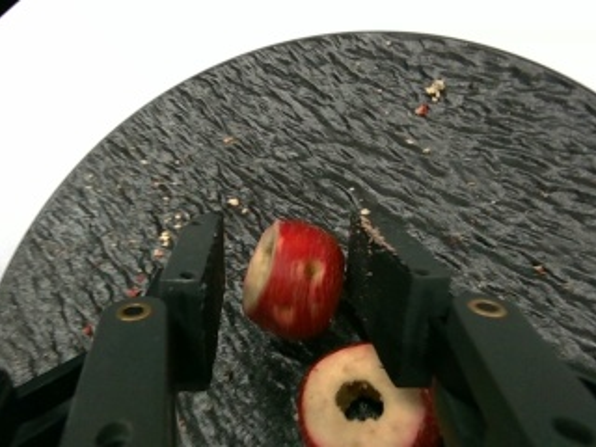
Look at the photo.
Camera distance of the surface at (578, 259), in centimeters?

~10.2 centimeters

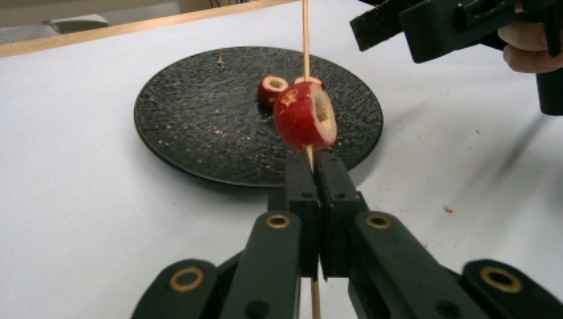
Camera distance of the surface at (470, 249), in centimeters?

~18.5 centimeters

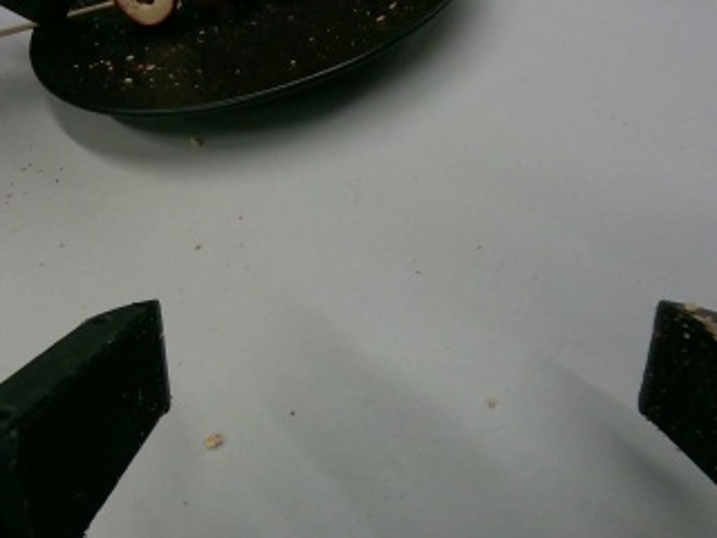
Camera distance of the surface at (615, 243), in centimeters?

~13.5 centimeters

